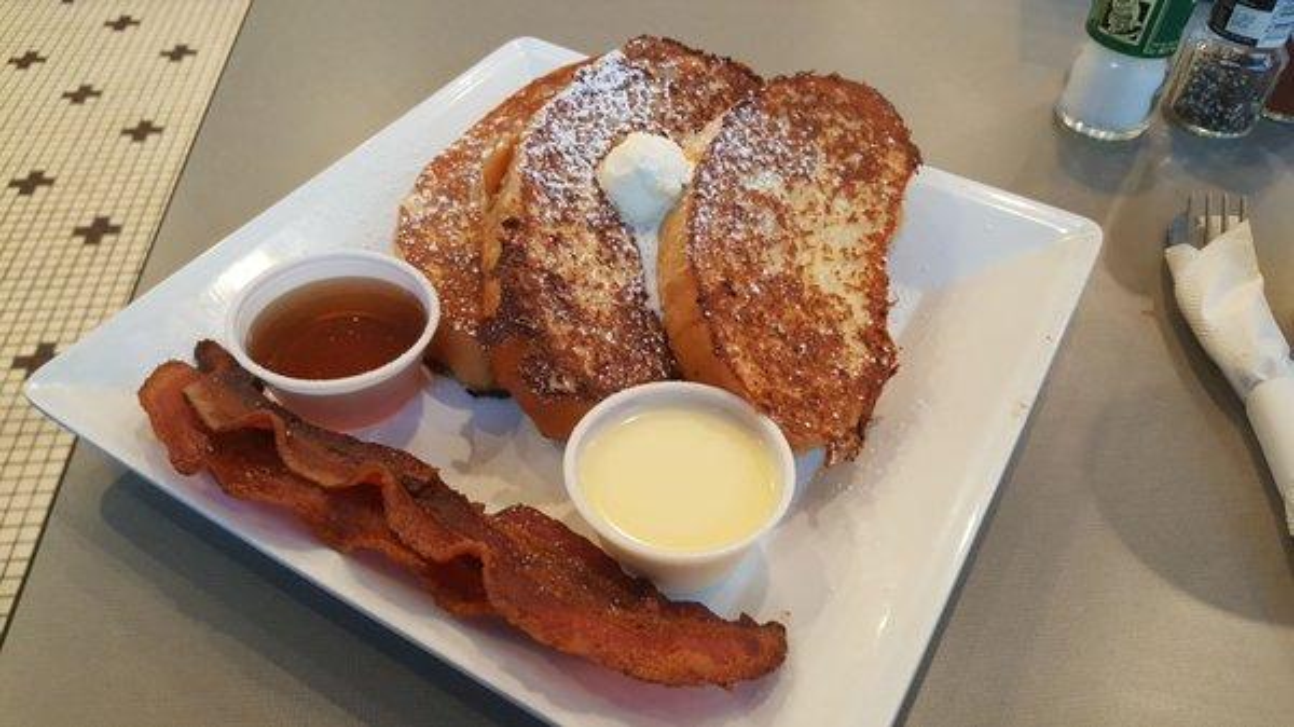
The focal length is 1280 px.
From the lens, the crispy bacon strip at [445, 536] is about 32.9 cm away.
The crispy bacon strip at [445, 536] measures 2.4 cm across.
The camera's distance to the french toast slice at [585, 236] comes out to 40.0 cm.
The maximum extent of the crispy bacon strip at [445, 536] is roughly 18.0 cm.
